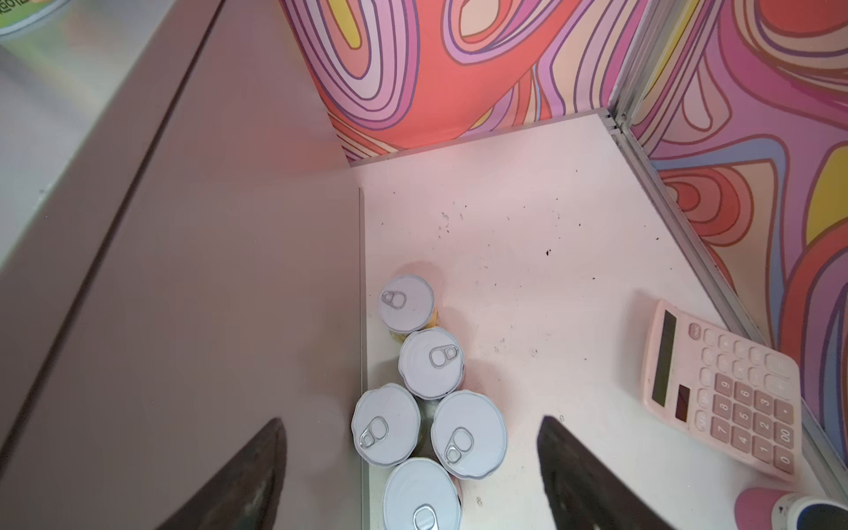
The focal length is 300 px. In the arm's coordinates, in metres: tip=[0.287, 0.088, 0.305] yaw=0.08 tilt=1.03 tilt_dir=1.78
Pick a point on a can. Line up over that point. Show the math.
Can: at (422, 505)
Spot straight below the gripper: (452, 448)
Error right in the image ≈ -0.031 m
Error up in the image ≈ -0.043 m
Image right, in the arm's axes = (cos(yaw), sin(yaw)) = (cos(0.08), sin(0.08)) = (0.997, 0.080)
Image up, in the arm's axes = (-sin(yaw), cos(yaw)) = (-0.080, 0.997)
Move = error right × image right + error up × image up = -0.031 × (0.997, 0.080) + (-0.043) × (-0.080, 0.997) = (-0.027, -0.045) m
New position = tip + move = (0.287, 0.088) + (-0.027, -0.045) = (0.260, 0.043) m
Length of the move = √((-0.027)² + (-0.045)²) = 0.052 m
Lined up before the move (within 0.02 m)? 0.052 ≥ 0.02, so no
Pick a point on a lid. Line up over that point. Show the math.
Lid: at (469, 427)
Spot straight below the gripper: (452, 448)
Error right in the image ≈ 0.019 m
Error up in the image ≈ 0.017 m
Image right, in the arm's axes = (cos(yaw), sin(yaw)) = (cos(0.08), sin(0.08)) = (0.997, 0.080)
Image up, in the arm's axes = (-sin(yaw), cos(yaw)) = (-0.080, 0.997)
Move = error right × image right + error up × image up = 0.019 × (0.997, 0.080) + 0.017 × (-0.080, 0.997) = (0.018, 0.018) m
New position = tip + move = (0.287, 0.088) + (0.018, 0.018) = (0.305, 0.106) m
Length of the move = √(0.018² + 0.018²) = 0.025 m
Lined up before the move (within 0.02 m)? 0.025 ≥ 0.02, so no
